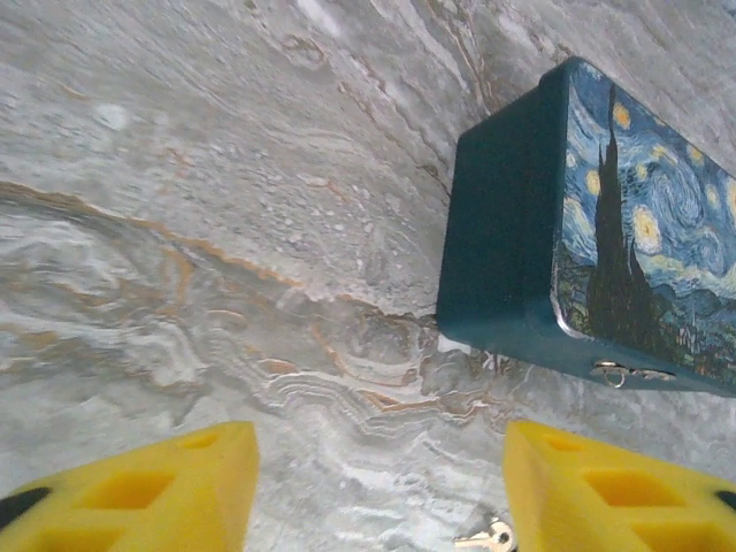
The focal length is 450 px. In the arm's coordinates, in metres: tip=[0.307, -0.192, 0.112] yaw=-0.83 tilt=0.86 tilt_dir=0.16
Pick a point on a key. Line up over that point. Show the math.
Key: at (489, 536)
Spot straight below the gripper: (245, 418)
Gap right in the picture ~ 0.125 m
Gap up in the picture ~ -0.062 m
Picture right, in the arm's axes = (cos(yaw), sin(yaw)) = (cos(-0.83), sin(-0.83)) = (0.675, -0.738)
Picture up, in the arm's axes = (-sin(yaw), cos(yaw)) = (0.738, 0.675)
Move = gap right * picture right + gap up * picture up = 0.125 * (0.675, -0.738) + (-0.062) * (0.738, 0.675) = (0.039, -0.134) m
Goal = tip + move = (0.307, -0.192) + (0.039, -0.134) = (0.346, -0.326) m
Length of the move = sqrt(0.039**2 + (-0.134)**2) = 0.140 m
Already lined up (within 0.02 m)? 0.140 >= 0.02, so no
